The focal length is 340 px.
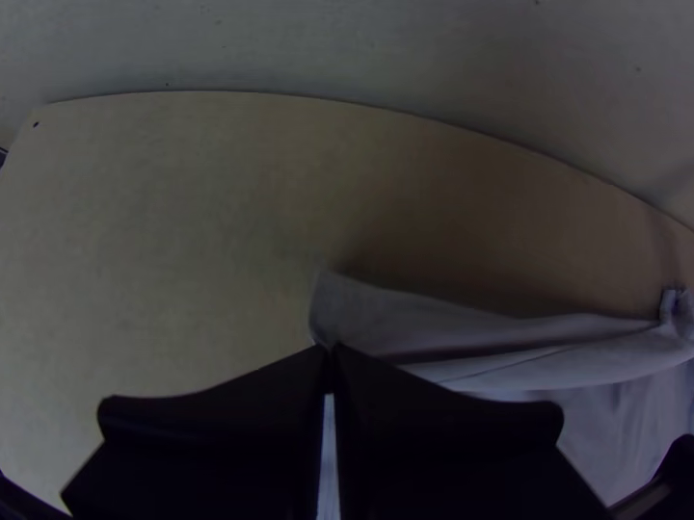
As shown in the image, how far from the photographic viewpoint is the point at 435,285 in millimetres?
224

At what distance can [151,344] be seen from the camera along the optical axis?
0.168 metres

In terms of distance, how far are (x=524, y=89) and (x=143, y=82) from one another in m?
0.350

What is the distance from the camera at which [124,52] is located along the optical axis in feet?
0.634

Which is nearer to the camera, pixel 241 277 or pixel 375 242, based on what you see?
pixel 241 277

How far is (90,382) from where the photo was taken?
0.149 m

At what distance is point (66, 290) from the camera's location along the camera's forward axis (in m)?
0.165

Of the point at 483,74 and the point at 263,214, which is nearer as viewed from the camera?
the point at 263,214

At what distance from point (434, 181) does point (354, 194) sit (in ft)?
0.230

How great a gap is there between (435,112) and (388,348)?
22.3 cm

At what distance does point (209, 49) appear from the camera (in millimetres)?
213

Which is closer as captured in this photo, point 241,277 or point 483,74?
point 241,277

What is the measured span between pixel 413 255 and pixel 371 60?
0.532ft

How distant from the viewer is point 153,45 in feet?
0.644

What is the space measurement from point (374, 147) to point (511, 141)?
172mm

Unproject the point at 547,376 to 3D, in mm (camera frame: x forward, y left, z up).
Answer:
(208, -153, -87)

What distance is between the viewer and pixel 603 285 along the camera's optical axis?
0.908ft

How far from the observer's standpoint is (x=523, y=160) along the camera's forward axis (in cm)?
30.2

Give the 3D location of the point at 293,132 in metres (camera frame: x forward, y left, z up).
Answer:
(0.242, 0.040, 0.099)

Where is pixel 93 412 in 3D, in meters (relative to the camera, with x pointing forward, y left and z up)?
(0.143, 0.153, -0.094)

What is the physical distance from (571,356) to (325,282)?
0.206m
